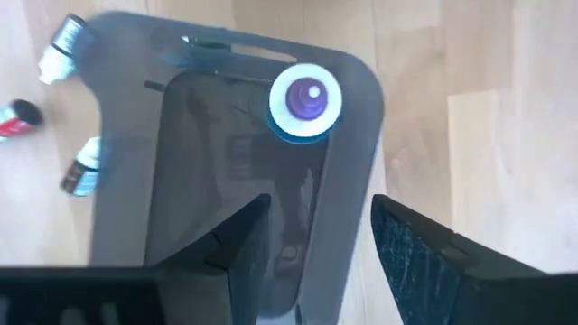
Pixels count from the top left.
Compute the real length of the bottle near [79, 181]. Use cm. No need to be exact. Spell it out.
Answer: Four centimetres
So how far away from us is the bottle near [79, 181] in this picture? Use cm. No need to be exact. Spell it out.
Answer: Nineteen centimetres
